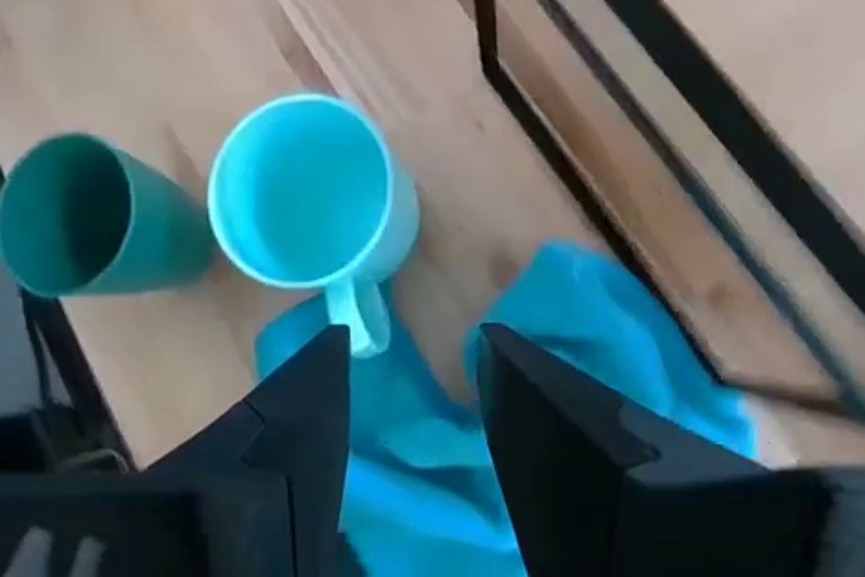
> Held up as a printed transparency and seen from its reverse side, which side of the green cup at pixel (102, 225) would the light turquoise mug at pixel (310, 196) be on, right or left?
left
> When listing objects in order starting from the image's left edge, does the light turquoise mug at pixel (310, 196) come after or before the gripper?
before
